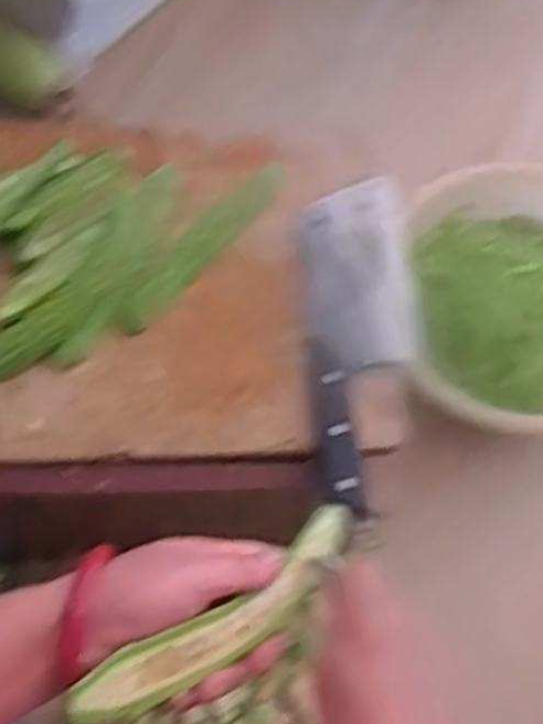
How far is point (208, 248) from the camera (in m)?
0.667
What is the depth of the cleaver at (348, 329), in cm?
64.0
